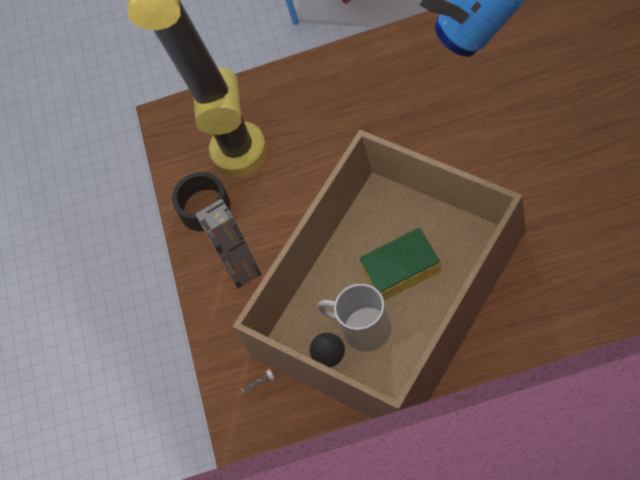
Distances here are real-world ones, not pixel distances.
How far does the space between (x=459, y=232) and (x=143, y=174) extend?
4.312 ft

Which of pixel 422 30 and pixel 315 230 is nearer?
pixel 315 230

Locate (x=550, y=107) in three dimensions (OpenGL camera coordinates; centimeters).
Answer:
(40.0, 23.0, -221.7)

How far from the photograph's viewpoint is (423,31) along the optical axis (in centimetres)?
234.6

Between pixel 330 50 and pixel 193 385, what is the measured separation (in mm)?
946

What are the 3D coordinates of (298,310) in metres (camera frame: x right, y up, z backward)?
(-0.036, -0.117, -2.118)

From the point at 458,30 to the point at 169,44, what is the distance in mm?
449

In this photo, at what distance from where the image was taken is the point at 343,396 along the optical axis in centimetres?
199.0

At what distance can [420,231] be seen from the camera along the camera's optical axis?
210.2cm

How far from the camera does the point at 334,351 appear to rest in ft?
6.617

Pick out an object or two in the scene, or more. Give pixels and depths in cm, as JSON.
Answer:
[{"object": "mug", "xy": [360, 317], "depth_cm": 208.6}]

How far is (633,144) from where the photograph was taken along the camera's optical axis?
2152 millimetres

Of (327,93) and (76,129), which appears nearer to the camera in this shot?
(327,93)

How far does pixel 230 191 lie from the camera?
2.258m

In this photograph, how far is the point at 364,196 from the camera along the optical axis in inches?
86.56

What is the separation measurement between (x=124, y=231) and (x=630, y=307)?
152.0cm

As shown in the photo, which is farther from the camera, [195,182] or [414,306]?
[195,182]

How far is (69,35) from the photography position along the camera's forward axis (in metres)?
3.512
